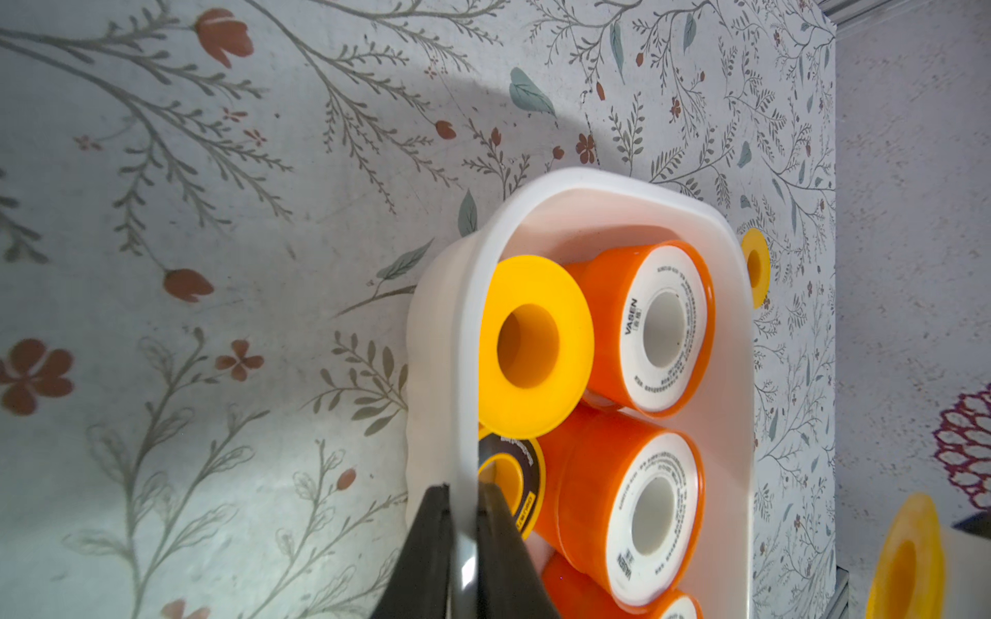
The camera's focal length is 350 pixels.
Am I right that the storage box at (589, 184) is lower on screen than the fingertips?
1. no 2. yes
1.
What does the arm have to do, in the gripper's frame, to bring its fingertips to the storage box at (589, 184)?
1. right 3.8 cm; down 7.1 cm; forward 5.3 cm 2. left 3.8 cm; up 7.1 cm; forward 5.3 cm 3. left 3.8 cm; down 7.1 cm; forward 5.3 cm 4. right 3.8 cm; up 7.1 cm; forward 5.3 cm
4.
